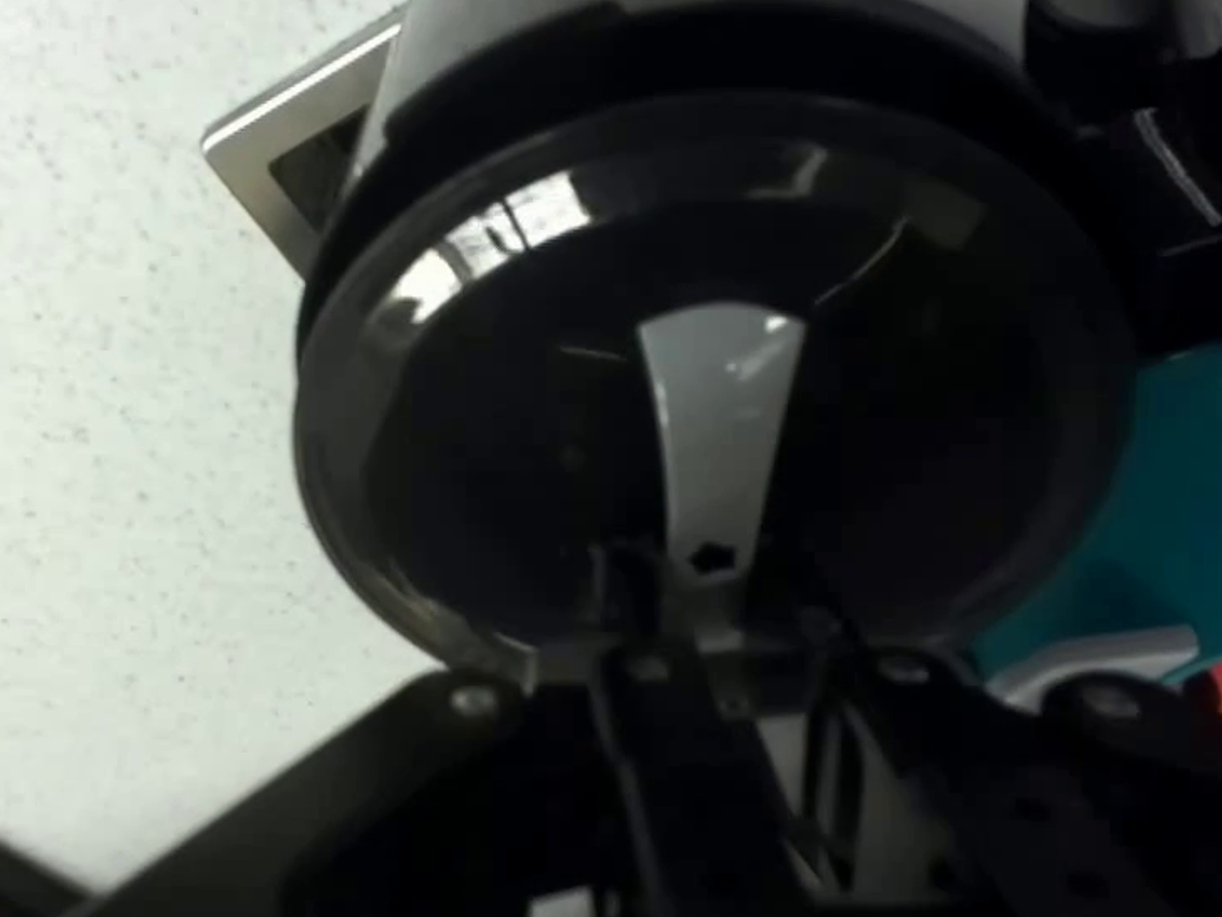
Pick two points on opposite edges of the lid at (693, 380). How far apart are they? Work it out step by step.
Real span ≈ 10.3 cm
Opposite edges: (297, 421), (1122, 336)
Span in pixels = √((1122 − 297)² + (421 − 336)²) = 829 px
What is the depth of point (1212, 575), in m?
0.203
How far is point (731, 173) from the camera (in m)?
0.134
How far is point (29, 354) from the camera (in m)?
0.289
